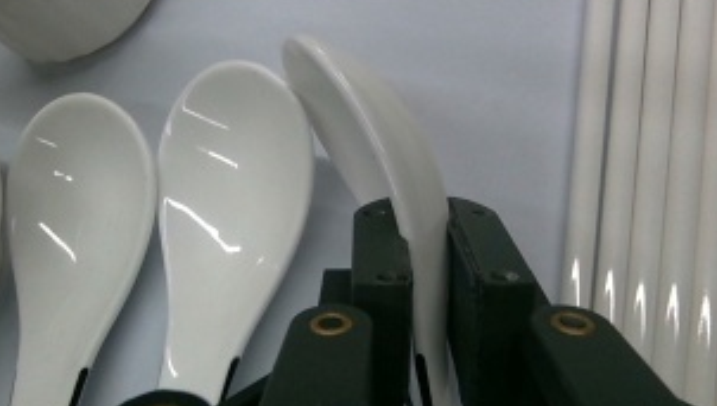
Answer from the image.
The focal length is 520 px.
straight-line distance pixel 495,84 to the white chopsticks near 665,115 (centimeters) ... 4
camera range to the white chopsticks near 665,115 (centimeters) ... 12
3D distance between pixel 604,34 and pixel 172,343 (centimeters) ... 13
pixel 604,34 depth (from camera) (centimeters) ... 13
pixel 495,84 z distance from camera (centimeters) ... 14
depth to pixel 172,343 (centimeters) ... 12
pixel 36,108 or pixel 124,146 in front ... pixel 124,146
